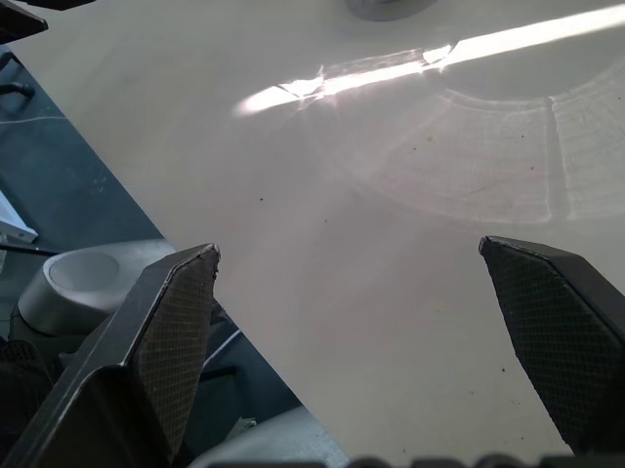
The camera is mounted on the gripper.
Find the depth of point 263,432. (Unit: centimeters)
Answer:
26.8 centimeters.
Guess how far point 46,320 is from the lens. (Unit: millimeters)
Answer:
327 millimeters.
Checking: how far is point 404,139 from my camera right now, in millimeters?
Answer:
206 millimeters.
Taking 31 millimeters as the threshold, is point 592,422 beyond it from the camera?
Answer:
Yes.
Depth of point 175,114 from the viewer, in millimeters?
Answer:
280 millimeters.
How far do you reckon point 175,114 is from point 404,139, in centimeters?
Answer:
17.1 centimeters.
